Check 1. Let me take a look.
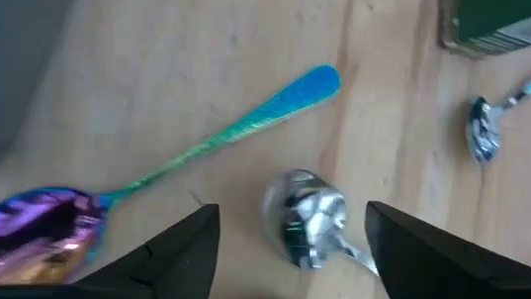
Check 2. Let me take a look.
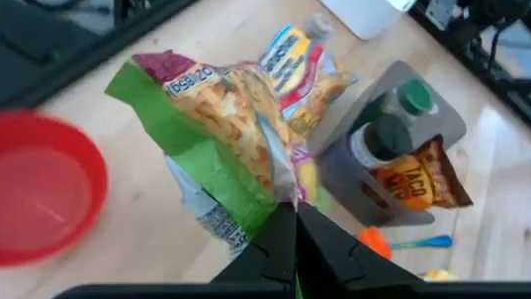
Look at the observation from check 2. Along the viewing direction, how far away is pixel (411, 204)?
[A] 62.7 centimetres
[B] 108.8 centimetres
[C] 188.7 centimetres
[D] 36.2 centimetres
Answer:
D
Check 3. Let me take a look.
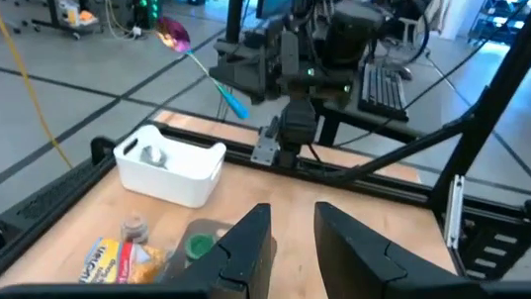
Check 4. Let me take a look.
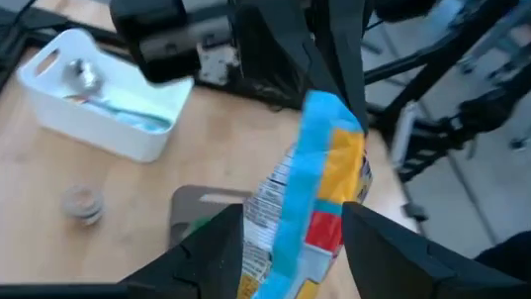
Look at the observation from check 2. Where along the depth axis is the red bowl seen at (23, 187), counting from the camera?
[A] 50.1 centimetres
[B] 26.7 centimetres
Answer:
B
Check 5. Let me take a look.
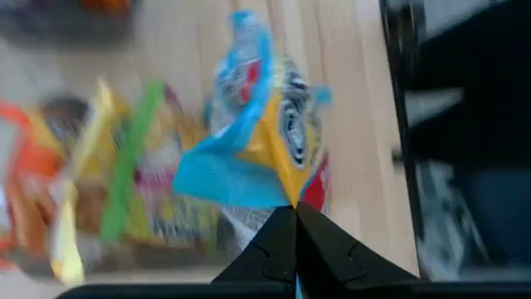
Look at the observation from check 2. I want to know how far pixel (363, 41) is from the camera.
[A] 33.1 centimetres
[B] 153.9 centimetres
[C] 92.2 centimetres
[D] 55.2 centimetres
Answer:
D
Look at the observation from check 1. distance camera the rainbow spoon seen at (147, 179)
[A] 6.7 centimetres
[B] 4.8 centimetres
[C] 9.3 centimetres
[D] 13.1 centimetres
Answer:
D
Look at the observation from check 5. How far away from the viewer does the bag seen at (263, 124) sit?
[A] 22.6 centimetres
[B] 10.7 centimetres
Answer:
B
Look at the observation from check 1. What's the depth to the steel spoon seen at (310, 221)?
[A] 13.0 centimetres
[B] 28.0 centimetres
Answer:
A
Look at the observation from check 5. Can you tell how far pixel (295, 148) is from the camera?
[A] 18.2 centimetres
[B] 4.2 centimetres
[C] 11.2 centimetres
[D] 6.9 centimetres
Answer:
C
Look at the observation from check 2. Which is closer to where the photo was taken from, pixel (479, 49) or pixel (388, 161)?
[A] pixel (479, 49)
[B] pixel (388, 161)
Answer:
B
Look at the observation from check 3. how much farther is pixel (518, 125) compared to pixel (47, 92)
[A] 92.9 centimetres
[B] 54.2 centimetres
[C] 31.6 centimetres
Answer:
A
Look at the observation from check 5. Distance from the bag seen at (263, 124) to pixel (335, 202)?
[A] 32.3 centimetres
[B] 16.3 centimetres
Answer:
A
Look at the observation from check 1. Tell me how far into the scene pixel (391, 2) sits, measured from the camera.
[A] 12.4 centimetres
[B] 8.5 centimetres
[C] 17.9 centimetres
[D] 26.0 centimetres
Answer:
C
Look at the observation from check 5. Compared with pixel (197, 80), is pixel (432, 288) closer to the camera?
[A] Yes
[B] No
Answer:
A
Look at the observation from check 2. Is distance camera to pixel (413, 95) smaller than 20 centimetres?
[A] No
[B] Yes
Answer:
A
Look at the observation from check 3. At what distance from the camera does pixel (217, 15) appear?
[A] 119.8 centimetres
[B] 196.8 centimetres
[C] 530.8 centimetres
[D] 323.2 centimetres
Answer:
C
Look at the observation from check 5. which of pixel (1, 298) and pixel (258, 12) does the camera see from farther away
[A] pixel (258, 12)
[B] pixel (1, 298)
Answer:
A
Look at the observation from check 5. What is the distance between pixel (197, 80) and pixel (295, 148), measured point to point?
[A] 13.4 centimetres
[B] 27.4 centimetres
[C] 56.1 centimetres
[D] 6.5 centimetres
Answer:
B
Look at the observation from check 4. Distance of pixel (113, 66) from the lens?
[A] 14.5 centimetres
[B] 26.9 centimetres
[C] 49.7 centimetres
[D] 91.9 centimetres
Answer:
C
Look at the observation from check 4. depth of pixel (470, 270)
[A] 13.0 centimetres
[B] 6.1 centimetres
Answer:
B
